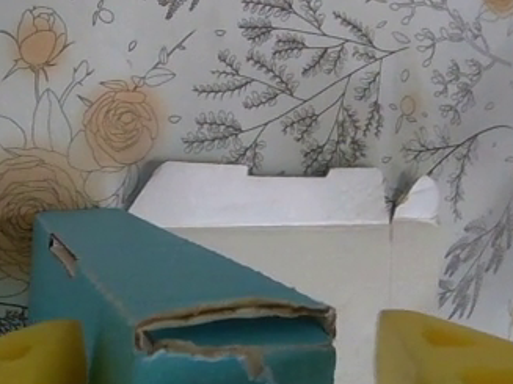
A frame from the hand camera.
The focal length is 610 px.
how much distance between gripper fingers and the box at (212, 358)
Approximately 17mm
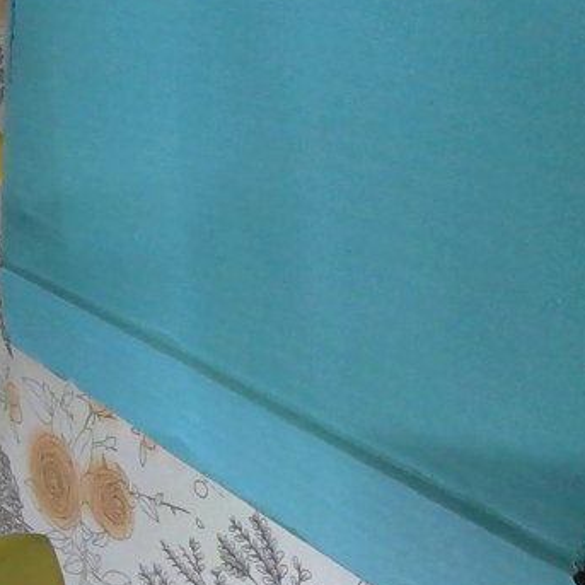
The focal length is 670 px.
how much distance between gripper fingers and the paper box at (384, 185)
Approximately 62mm
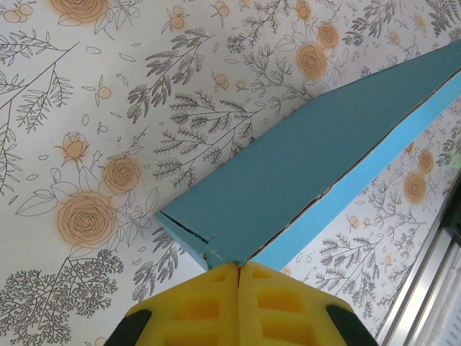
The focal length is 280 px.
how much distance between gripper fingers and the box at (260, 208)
Approximately 36mm
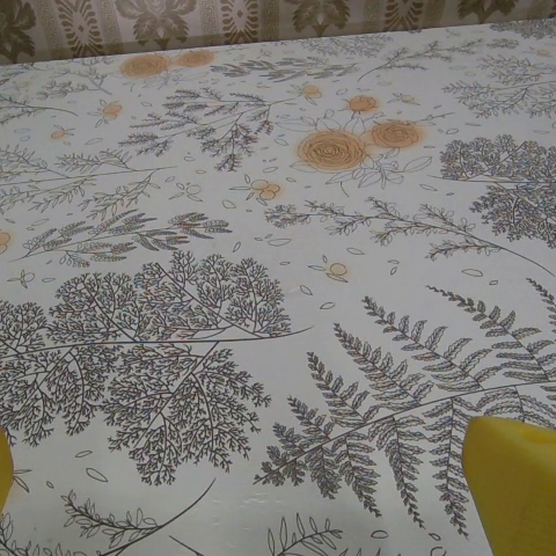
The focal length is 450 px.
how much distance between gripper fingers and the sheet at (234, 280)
Approximately 120mm
